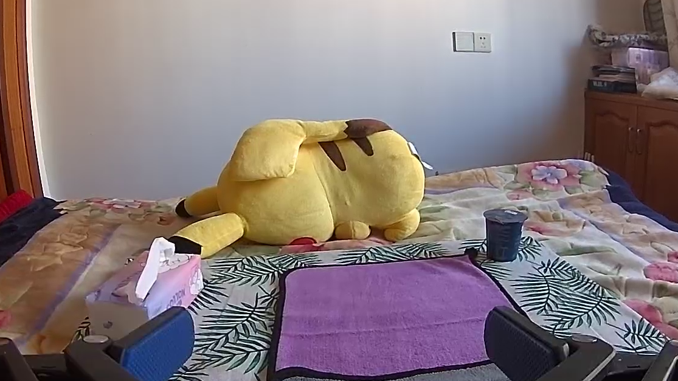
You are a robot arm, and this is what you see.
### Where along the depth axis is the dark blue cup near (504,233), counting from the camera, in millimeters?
644 millimeters.

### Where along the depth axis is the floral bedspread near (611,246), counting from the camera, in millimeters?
723 millimeters.

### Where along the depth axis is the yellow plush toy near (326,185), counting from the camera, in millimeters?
818 millimeters.

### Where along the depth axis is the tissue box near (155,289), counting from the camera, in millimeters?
475 millimeters.

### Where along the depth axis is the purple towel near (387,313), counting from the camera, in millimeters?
517 millimeters.

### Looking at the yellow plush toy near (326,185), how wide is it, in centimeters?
21 centimeters or so.

